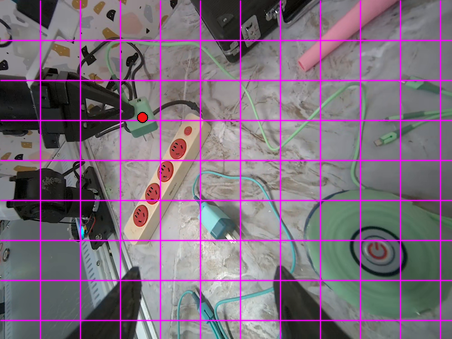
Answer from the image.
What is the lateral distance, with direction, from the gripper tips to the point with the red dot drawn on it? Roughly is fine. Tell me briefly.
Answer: Best guess: 99 millimeters left.
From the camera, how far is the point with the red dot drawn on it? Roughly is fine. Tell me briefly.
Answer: Approximately 282 millimeters.
